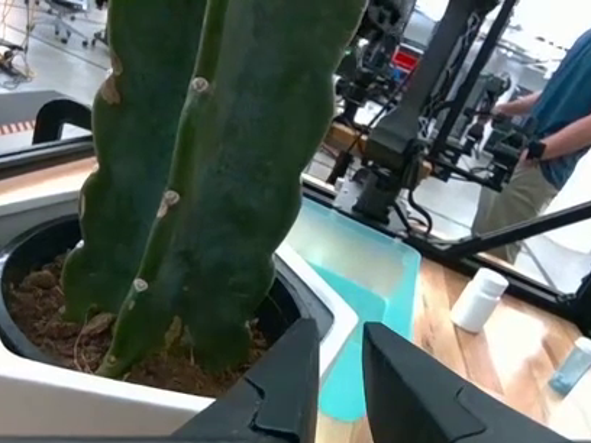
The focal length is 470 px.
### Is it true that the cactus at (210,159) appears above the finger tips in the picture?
yes

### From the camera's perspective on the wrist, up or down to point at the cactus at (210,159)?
up

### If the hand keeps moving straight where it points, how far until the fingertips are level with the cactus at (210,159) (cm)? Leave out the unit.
3.9

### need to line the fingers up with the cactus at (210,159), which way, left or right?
left

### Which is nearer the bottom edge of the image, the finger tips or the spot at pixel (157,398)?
the spot at pixel (157,398)

